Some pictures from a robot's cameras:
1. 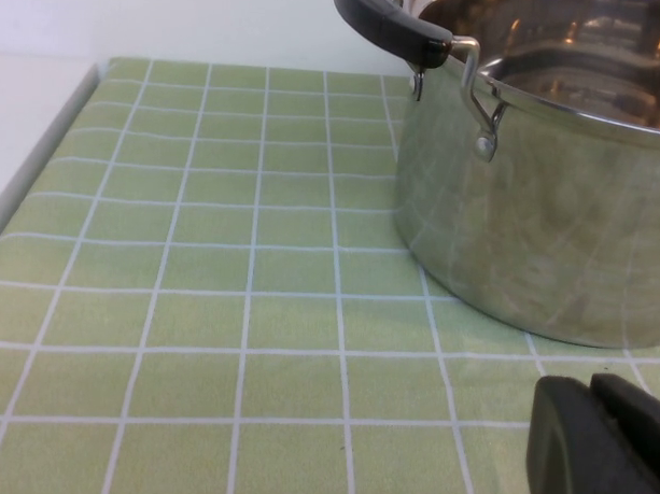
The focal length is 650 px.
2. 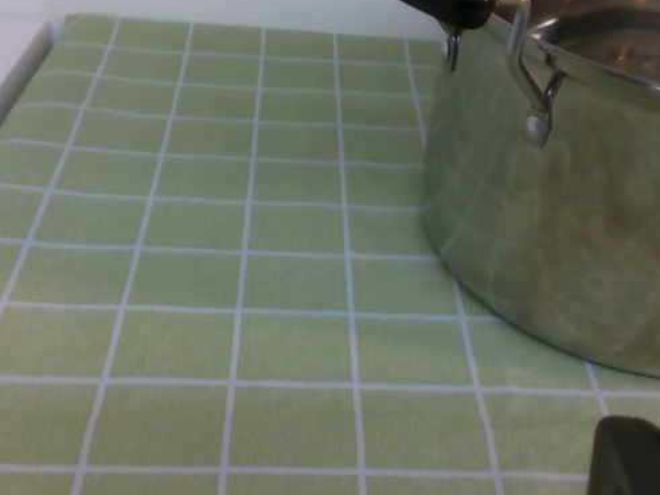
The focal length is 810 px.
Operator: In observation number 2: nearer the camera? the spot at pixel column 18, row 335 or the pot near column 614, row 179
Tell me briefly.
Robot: Should be the pot near column 614, row 179.
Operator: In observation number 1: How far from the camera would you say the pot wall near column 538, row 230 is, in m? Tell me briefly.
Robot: Around 0.303 metres.
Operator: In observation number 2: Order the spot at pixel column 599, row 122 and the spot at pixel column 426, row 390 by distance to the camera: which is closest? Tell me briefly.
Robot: The spot at pixel column 599, row 122 is the nearer one.
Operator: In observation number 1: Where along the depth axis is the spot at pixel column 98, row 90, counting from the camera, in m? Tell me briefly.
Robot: Around 0.546 metres.
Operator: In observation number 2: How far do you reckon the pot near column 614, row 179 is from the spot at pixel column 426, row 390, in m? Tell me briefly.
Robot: My estimate is 0.112 metres.
